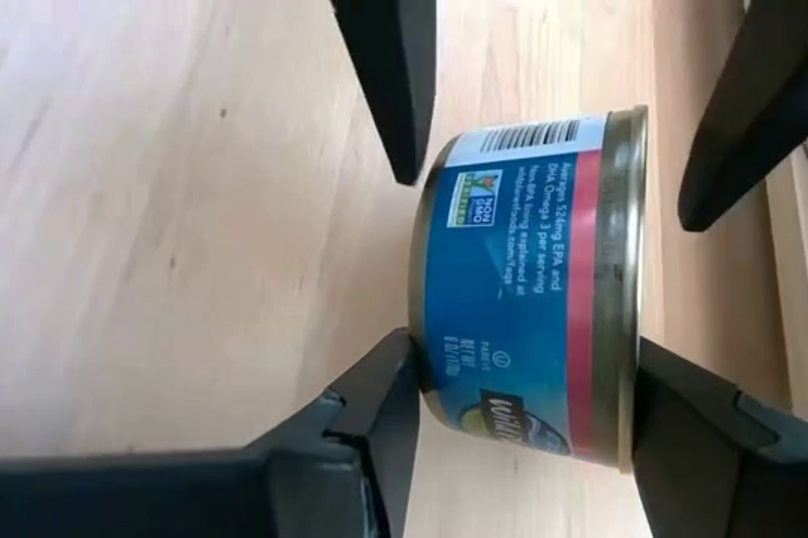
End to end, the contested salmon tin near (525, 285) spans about 2.6 inches.
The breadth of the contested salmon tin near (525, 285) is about 1.6 inches.
